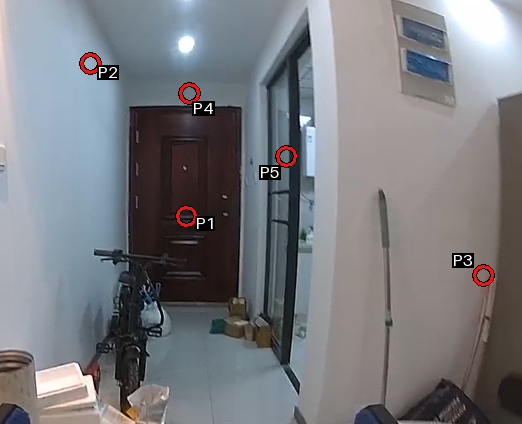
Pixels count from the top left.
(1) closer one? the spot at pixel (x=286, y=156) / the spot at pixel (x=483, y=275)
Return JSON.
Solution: {"result": "spot at pixel (x=483, y=275)"}
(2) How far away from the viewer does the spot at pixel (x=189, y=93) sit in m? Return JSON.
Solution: {"result_m": 4.09}
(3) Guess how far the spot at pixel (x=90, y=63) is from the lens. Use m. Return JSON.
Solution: {"result_m": 2.30}
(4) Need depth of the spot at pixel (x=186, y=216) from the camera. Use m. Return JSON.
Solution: {"result_m": 4.13}
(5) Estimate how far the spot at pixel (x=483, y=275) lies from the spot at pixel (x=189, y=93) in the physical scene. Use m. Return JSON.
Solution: {"result_m": 3.41}
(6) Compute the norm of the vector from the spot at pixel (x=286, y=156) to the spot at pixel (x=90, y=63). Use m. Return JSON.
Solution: {"result_m": 1.50}
